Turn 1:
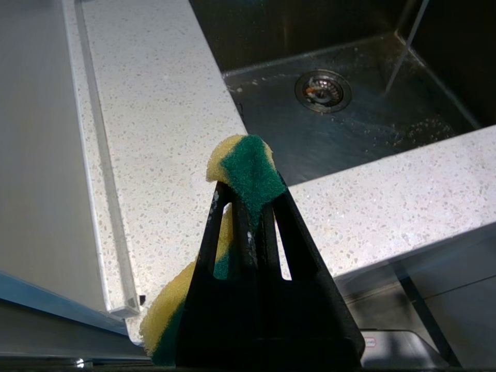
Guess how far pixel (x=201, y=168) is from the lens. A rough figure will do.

Approximately 37 centimetres

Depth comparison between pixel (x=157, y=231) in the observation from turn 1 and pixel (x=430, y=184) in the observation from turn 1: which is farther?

Pixel (x=430, y=184) in the observation from turn 1

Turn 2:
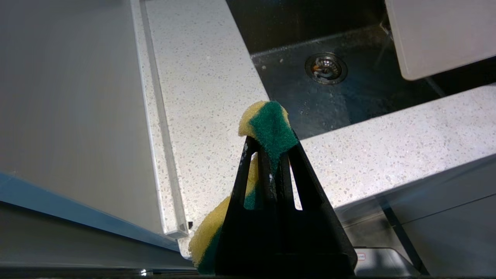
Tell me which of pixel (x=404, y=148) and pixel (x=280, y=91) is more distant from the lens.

Pixel (x=280, y=91)

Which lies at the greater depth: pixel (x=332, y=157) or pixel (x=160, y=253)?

Pixel (x=332, y=157)

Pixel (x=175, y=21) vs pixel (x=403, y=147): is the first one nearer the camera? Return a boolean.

False

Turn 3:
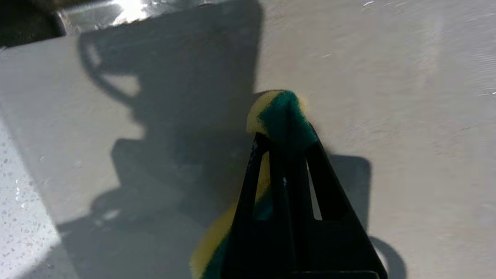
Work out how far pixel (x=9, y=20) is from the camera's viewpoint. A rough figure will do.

Approximately 35 centimetres

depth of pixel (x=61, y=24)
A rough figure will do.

Approximately 46 centimetres

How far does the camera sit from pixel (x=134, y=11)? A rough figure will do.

Approximately 48 centimetres

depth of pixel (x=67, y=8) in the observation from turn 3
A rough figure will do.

Approximately 46 centimetres

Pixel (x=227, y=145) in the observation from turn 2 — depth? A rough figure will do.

Approximately 35 centimetres

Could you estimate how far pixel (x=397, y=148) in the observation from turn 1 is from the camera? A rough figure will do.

Approximately 66 centimetres

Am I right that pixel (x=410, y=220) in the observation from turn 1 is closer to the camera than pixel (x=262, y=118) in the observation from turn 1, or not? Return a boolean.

True

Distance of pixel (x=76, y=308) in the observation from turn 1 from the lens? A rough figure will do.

Approximately 22 centimetres

